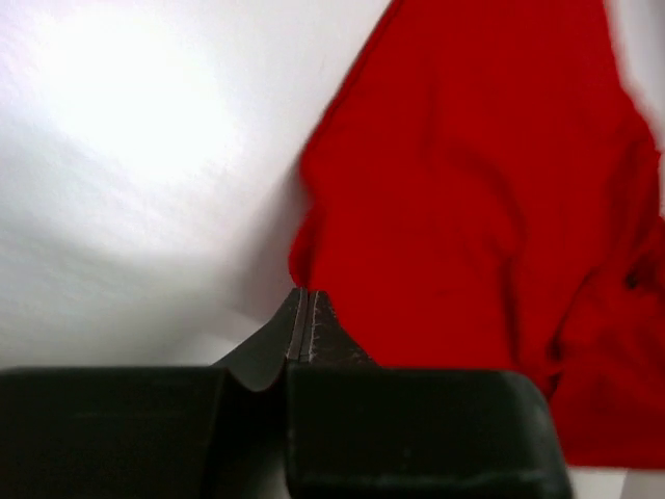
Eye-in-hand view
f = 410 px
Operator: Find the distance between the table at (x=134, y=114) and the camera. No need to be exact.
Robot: 6 in from the camera.
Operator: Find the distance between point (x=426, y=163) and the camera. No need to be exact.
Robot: 10 in from the camera.
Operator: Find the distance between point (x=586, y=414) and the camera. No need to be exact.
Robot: 14 in from the camera.
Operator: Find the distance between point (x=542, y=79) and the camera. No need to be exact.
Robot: 13 in from the camera.
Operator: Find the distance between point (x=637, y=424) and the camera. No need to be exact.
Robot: 14 in from the camera.
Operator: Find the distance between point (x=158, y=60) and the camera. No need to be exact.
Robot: 6 in from the camera.
